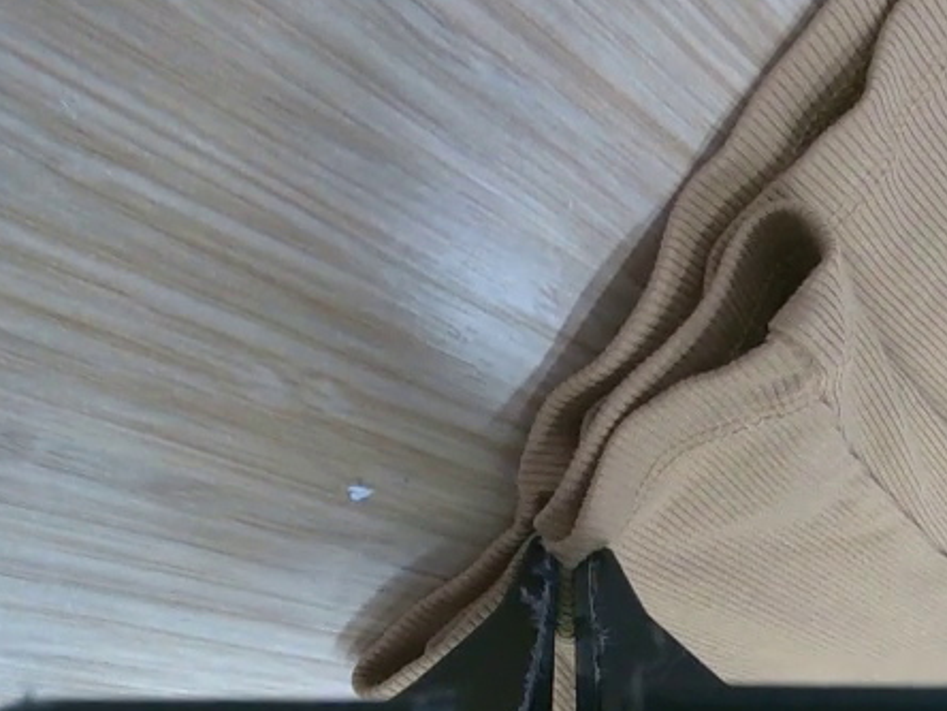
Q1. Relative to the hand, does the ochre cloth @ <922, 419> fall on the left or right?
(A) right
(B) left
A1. A

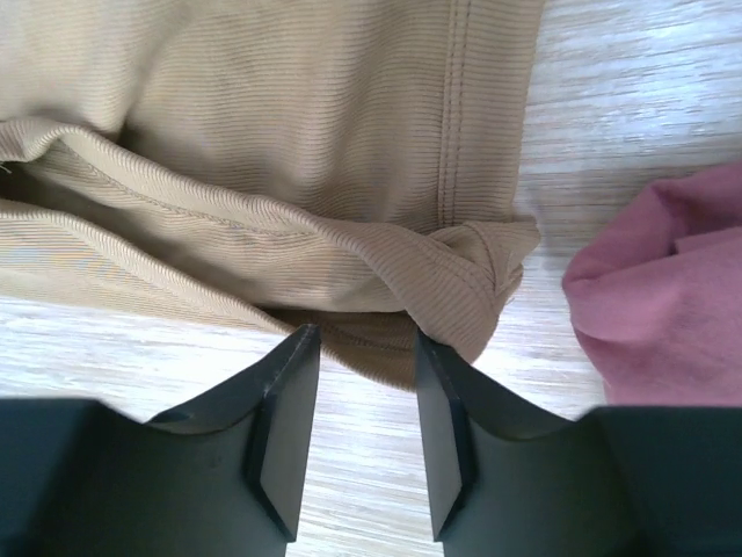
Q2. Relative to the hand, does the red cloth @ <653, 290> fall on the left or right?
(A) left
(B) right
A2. B

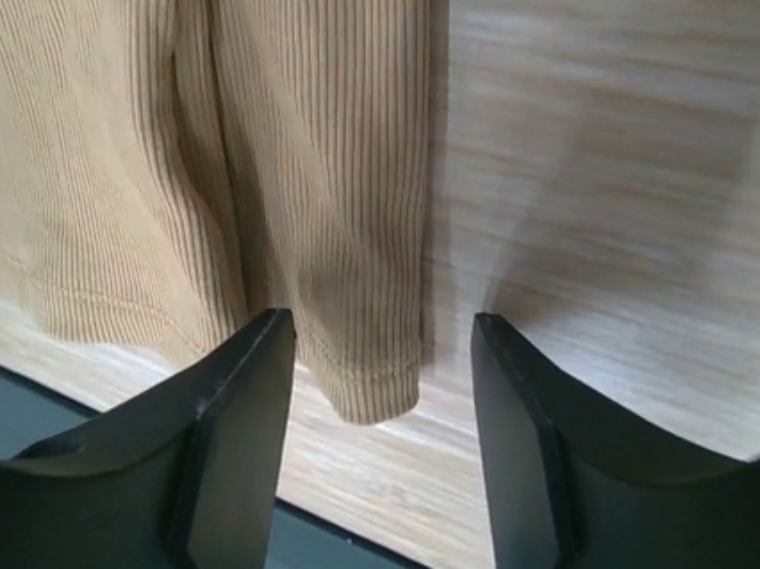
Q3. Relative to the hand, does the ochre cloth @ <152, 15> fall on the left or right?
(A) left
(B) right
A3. A

